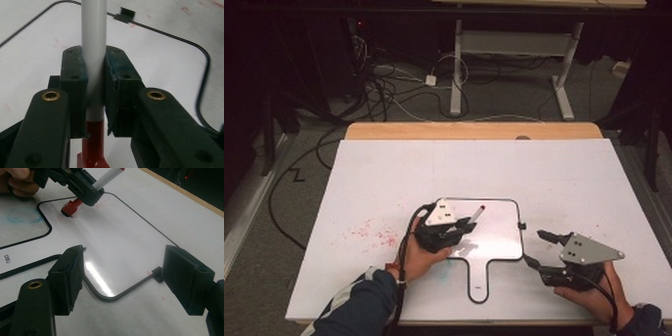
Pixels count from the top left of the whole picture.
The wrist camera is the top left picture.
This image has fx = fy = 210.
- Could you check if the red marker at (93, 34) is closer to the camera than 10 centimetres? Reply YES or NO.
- YES
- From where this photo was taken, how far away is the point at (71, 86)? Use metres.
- roughly 0.08 metres
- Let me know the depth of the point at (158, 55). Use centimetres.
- roughly 19 centimetres
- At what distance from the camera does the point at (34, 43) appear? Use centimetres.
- roughly 18 centimetres
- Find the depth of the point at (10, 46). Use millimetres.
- roughly 171 millimetres
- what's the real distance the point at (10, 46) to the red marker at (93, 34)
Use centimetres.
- roughly 12 centimetres
